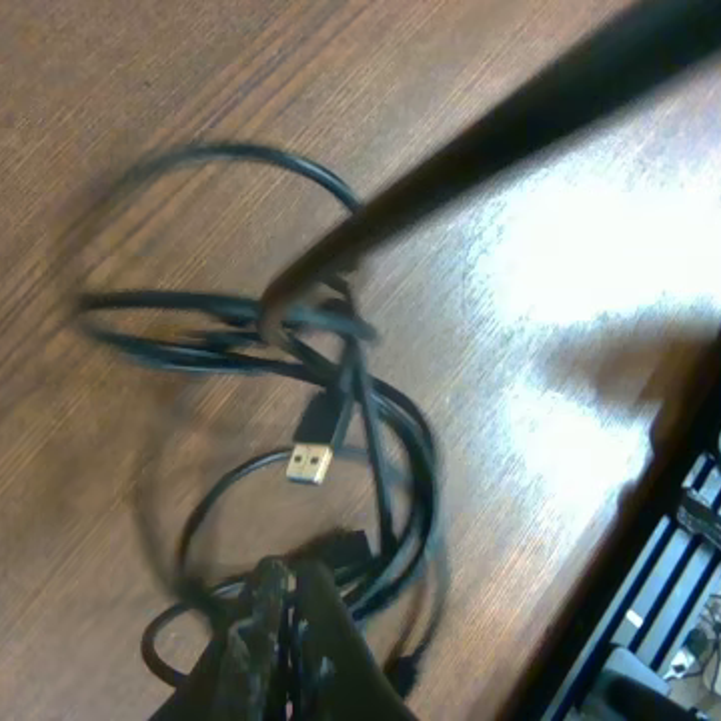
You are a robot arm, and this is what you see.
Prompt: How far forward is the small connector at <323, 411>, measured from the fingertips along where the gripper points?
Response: About 23.0 centimeters

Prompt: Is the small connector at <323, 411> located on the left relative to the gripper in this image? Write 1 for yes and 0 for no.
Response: 0

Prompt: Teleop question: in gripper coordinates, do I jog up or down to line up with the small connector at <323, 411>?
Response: Down

